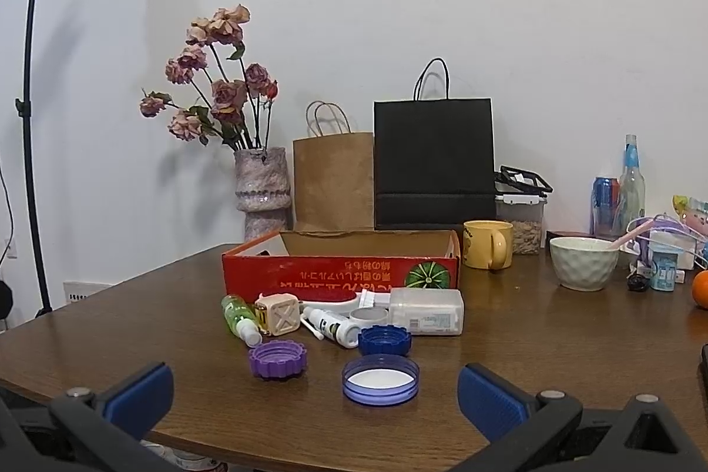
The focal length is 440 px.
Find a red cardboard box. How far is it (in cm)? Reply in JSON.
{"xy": [308, 264], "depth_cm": 58.8}
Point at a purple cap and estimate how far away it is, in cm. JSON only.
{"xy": [278, 357], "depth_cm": 39.8}
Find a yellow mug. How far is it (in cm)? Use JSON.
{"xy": [487, 240], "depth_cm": 73.2}
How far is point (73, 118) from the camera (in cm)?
130.4
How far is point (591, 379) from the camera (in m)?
0.34
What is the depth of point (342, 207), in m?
0.99
